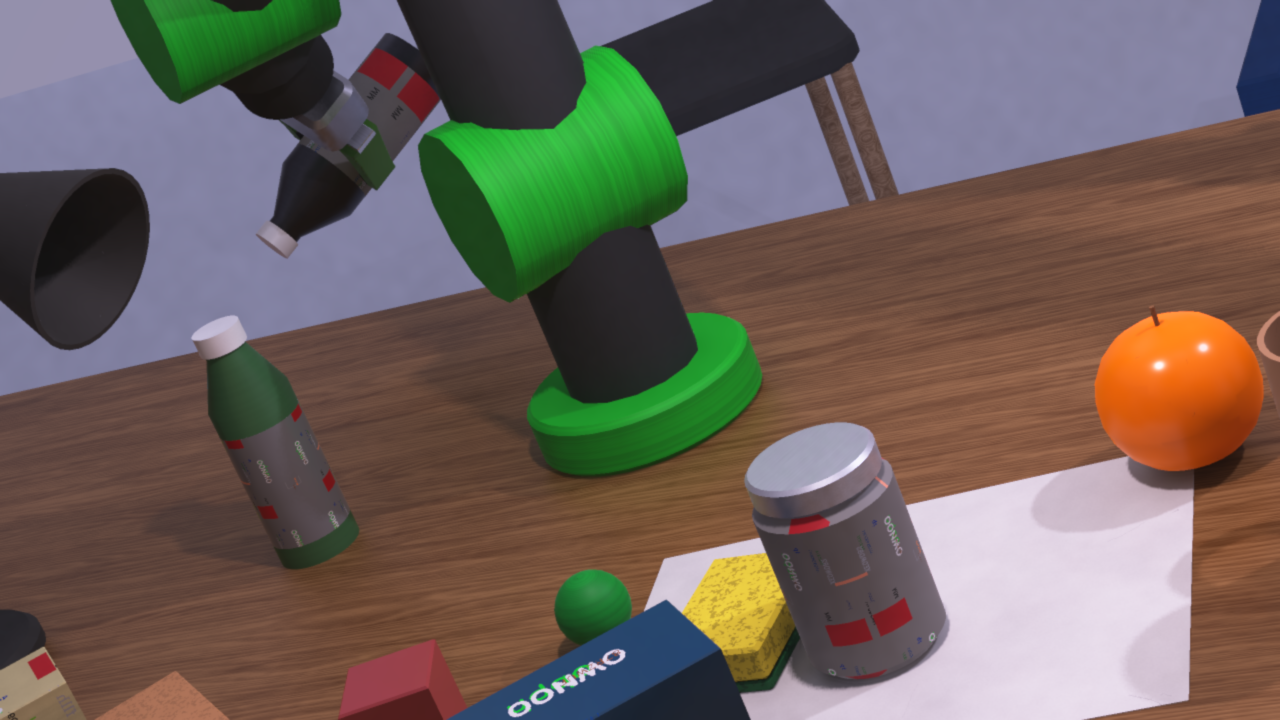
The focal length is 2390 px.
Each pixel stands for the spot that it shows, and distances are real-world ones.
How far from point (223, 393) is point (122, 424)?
17.23 inches

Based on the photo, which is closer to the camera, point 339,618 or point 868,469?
point 868,469

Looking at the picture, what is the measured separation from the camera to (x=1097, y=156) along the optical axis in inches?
62.22

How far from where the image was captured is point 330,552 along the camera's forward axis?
1.455 metres

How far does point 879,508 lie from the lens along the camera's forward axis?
107.3 centimetres

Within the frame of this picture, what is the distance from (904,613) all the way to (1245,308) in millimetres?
331

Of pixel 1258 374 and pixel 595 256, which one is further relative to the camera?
pixel 595 256

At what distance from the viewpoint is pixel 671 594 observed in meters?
1.250

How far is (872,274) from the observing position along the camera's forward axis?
5.058 feet

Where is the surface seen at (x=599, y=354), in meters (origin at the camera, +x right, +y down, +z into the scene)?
(-0.024, -0.003, 1.407)

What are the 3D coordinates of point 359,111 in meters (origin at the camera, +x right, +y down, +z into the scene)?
(-0.199, -0.176, 1.690)

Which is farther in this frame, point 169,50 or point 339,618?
point 169,50

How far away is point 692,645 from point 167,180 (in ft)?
14.632

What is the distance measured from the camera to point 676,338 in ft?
4.658

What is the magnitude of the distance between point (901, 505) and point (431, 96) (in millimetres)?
804

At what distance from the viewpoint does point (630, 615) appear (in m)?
1.220

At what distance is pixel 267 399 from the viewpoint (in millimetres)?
1419
